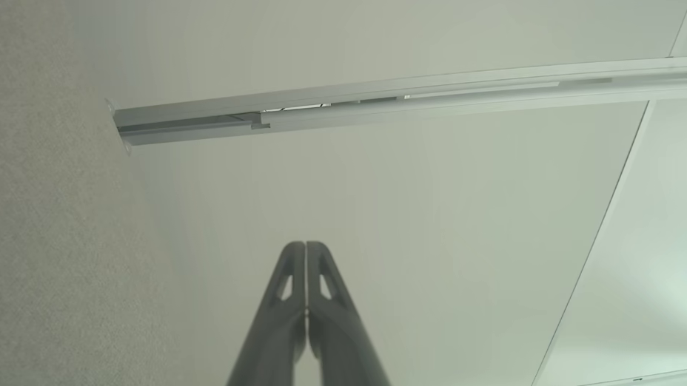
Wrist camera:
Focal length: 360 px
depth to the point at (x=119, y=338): 27.6 centimeters
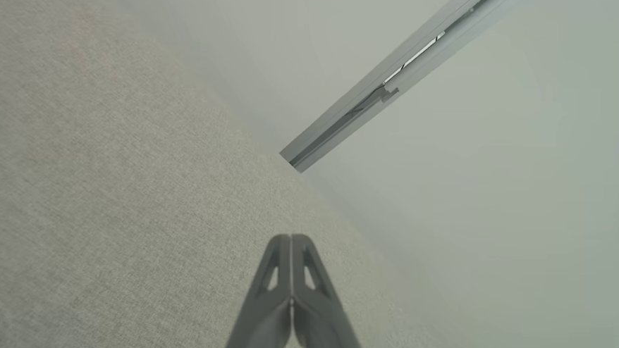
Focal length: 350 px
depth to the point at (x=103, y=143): 20.7 centimeters
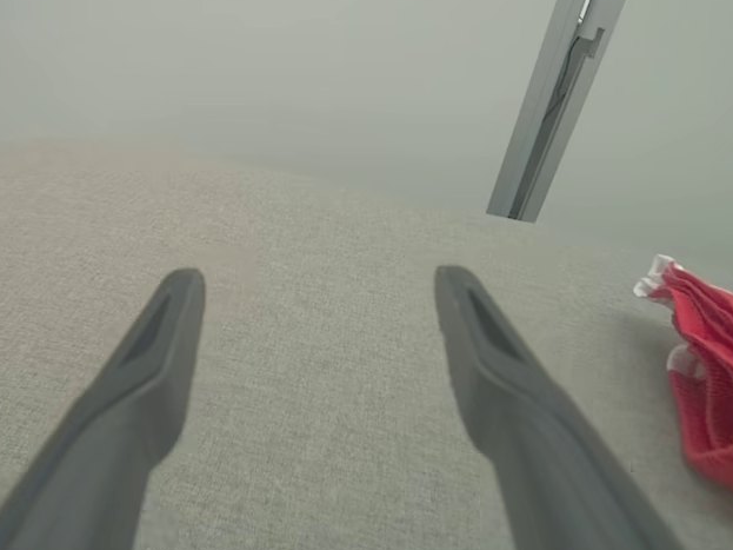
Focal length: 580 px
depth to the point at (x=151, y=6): 65.1 centimeters
